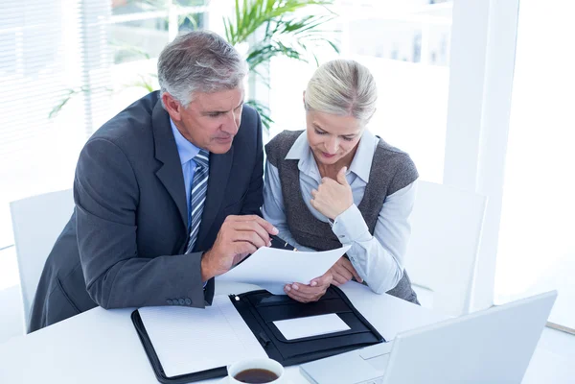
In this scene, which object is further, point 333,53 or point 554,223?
point 333,53

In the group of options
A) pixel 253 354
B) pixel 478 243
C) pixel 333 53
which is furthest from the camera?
pixel 333 53

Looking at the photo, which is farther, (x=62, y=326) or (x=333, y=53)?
(x=333, y=53)

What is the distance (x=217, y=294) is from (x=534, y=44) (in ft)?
6.16

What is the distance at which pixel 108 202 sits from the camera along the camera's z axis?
1632 mm

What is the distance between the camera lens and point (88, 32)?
9.46ft

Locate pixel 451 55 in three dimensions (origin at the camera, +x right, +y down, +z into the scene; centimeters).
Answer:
(72, -60, 291)

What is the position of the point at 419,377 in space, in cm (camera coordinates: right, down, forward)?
(20, 29, 103)

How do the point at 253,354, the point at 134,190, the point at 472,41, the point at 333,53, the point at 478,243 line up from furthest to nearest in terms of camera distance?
the point at 333,53
the point at 472,41
the point at 478,243
the point at 134,190
the point at 253,354

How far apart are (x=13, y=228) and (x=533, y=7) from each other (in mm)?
2192

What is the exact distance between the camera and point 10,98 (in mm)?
2650

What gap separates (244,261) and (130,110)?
0.64m

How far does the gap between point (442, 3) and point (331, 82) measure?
1414mm

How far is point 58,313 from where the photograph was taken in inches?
70.9

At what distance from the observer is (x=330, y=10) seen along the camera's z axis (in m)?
3.28

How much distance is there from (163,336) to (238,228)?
0.98 ft

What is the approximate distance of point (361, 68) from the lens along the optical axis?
6.08 feet

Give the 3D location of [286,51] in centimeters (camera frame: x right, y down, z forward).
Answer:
(-1, -64, 304)

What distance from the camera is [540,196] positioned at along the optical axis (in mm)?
2955

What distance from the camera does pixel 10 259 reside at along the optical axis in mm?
2904

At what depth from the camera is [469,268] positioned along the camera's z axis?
6.57ft

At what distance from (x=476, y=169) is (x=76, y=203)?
191cm

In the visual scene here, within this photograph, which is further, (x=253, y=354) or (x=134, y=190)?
(x=134, y=190)
